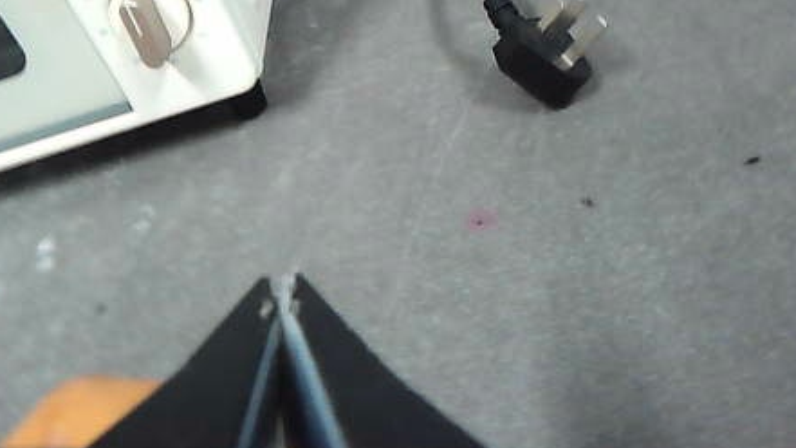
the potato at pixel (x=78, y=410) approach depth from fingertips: 7 centimeters.
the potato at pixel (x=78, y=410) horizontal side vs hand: Left.
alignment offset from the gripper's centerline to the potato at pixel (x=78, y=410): 6 centimeters left / 8 centimeters down.
